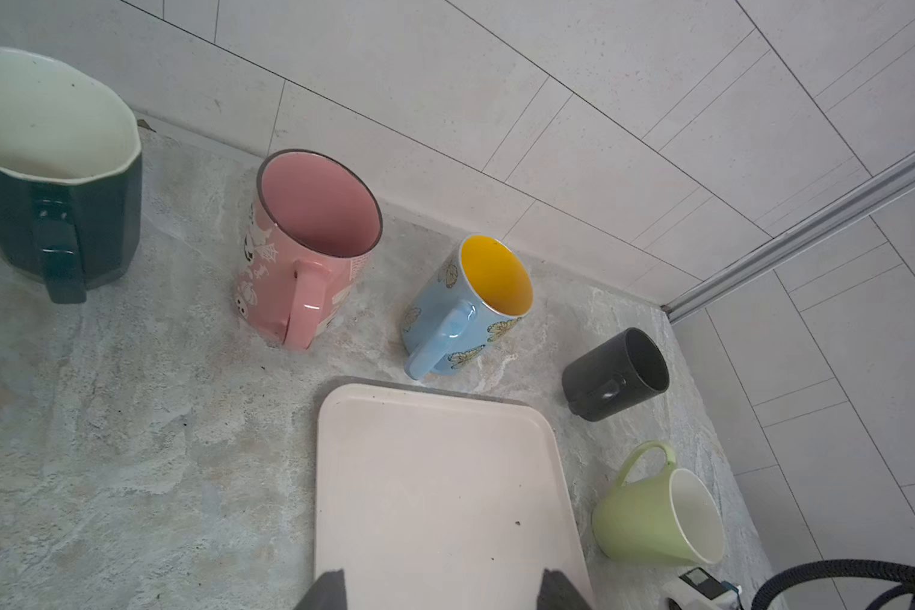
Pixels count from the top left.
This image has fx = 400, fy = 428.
Toward the light green mug, the black cup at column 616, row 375 must move in the image in this vertical direction: down.
to get centred horizontally in the frame, the black cup needs to go left.
The light green mug is, relative to the gripper in this image, on the right.
